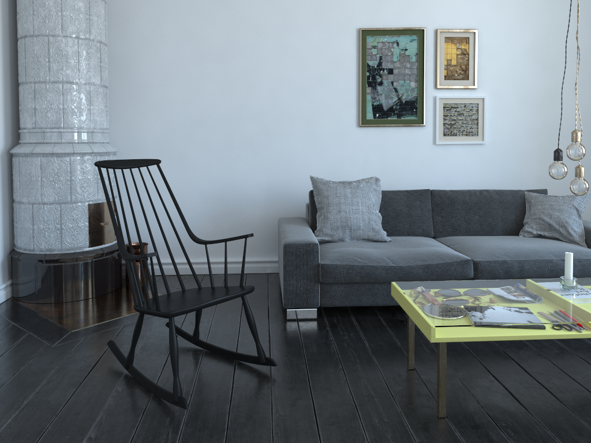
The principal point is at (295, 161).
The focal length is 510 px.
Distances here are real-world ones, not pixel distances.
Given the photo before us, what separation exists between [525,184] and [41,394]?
3839mm

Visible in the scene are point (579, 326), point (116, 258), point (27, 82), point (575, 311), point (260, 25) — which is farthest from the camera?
point (575, 311)

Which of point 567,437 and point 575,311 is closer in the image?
point 567,437

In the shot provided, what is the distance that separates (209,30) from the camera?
13.6 ft

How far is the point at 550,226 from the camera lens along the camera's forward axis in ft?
12.1

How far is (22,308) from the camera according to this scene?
3.35m

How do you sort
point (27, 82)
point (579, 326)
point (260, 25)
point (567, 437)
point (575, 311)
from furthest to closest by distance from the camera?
point (575, 311), point (260, 25), point (27, 82), point (579, 326), point (567, 437)

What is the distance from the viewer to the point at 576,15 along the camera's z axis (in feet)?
14.2

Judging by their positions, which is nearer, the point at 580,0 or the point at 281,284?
the point at 281,284

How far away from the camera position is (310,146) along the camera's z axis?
13.9ft

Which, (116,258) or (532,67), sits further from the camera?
(532,67)

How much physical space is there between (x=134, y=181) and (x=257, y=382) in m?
1.21

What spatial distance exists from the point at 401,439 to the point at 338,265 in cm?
128

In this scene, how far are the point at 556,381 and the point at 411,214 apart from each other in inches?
66.6

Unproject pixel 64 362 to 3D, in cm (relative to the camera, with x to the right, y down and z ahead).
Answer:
(-115, 101, 253)

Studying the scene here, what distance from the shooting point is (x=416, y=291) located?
10912mm

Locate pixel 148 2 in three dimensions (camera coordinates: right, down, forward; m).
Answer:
(-1.19, -1.28, 4.10)

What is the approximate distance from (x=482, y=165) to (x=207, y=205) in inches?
92.4

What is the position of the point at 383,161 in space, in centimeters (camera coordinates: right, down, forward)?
(74, 1, 427)

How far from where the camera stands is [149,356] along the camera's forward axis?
260cm

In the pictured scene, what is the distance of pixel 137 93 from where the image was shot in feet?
13.5

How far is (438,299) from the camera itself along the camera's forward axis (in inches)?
418

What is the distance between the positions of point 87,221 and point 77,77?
101cm
